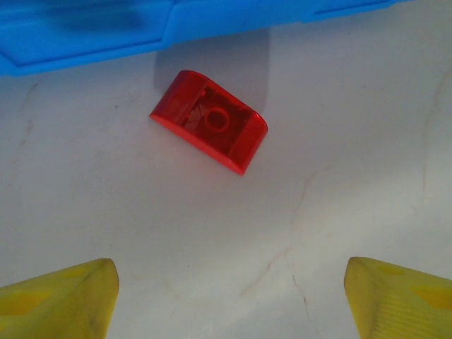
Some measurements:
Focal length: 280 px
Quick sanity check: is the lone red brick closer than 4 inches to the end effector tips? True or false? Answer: true
